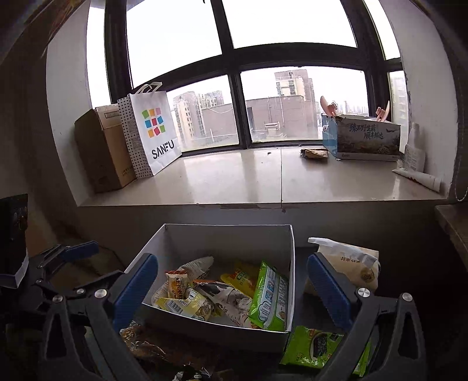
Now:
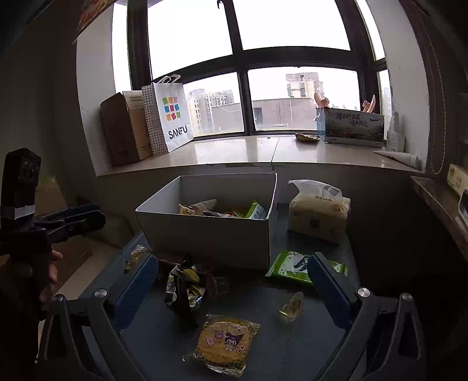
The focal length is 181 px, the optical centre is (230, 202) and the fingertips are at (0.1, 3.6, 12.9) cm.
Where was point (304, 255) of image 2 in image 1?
[325, 334]
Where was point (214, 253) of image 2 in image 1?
[218, 343]
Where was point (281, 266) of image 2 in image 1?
[298, 349]
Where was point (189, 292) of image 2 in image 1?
out of view
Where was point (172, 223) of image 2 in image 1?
[167, 318]
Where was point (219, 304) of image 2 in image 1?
out of view
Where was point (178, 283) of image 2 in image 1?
out of view
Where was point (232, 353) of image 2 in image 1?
out of view
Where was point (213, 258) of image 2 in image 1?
[217, 344]
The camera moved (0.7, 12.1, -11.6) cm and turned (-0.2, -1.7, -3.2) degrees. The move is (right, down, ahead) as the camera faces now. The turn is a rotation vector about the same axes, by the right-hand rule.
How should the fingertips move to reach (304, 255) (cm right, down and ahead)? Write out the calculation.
Same point in image 1: (325, 334)
Lens distortion: too large to triangulate
Depth by eye ≈ 31.9 cm
Right of the camera ≈ 14.4 cm
Down from the camera ≈ 10.2 cm
Offset = (right, down, depth) - fingertips = (14.4, 10.2, 31.9) - (0.1, 3.6, 12.9) = (14.3, 6.6, 19.0) cm
Is that point where the fingertips would close? no
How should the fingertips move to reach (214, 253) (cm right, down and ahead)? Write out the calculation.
Same point in image 1: (218, 343)
Lens distortion: too large to triangulate
Depth by eye ≈ 34.2 cm
Right of the camera ≈ -3.2 cm
Down from the camera ≈ 9.8 cm
Offset = (right, down, depth) - fingertips = (-3.2, 9.8, 34.2) - (0.1, 3.6, 12.9) = (-3.3, 6.2, 21.3) cm
Is that point where the fingertips would close? no
